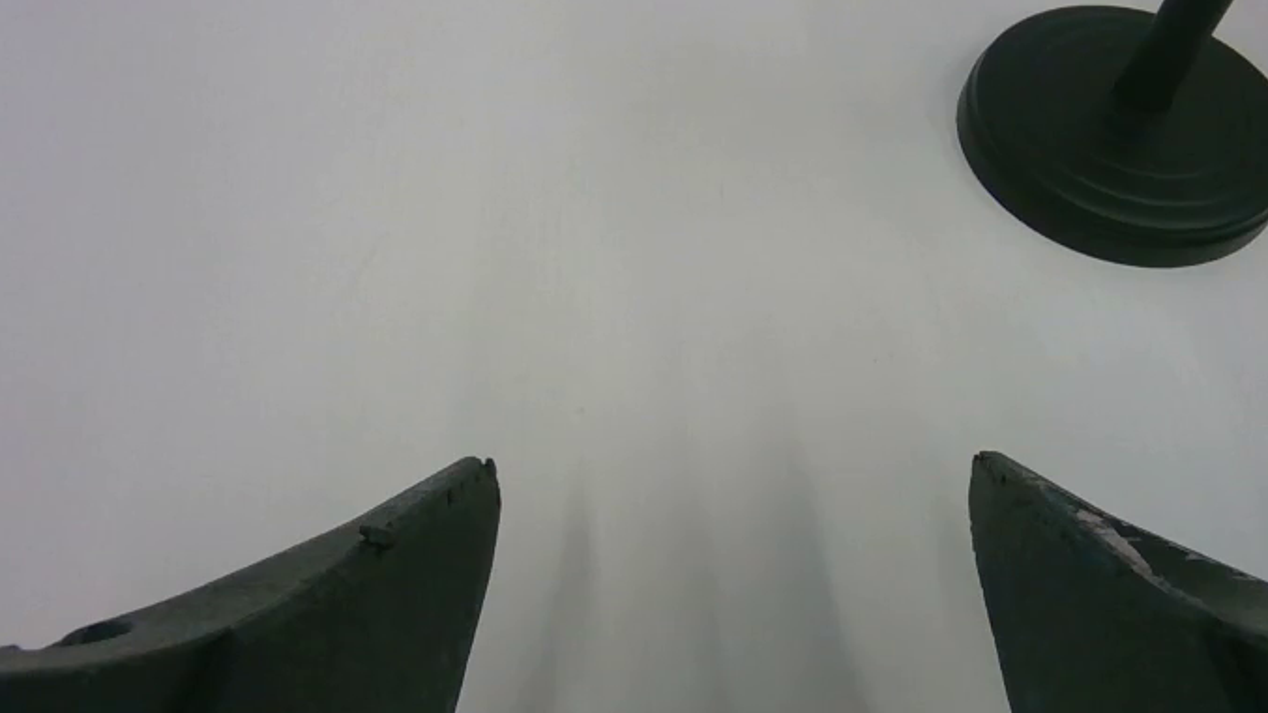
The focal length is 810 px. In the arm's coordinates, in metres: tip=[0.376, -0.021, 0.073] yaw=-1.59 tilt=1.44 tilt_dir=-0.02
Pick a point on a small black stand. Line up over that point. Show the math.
Small black stand: pixel (1124, 122)
Going straight down, the gripper lands at: (735, 581)
Gap right in the image ≈ 0.129 m
Gap up in the image ≈ 0.148 m
Image right, in the arm's axes = (cos(yaw), sin(yaw)) = (cos(-1.59), sin(-1.59)) = (-0.019, -1.000)
Image up, in the arm's axes = (-sin(yaw), cos(yaw)) = (1.000, -0.019)
Move = gap right × image right + gap up × image up = 0.129 × (-0.019, -1.000) + 0.148 × (1.000, -0.019) = (0.146, -0.132) m
New position = tip + move = (0.376, -0.021) + (0.146, -0.132) = (0.522, -0.153) m
Length of the move = √(0.146² + (-0.132)²) = 0.197 m
Lined up to begin with (within 0.02 m)? 0.197 ≥ 0.02, so no
